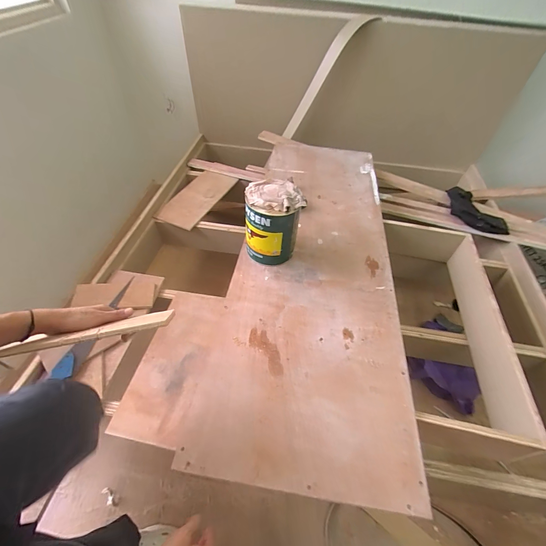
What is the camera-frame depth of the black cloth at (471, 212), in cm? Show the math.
Opposite edges: (446, 190), (508, 235)
Physical size parallel to the image plane ~ 34.5 cm
Apparent size = sqrt((508 - 446)**2 + (235 - 190)**2) = 77 px
Focal length ~ 290 px
Distance = focal length * physical size / apparent size = 290 * 34.5 / 77 = 129.9 cm
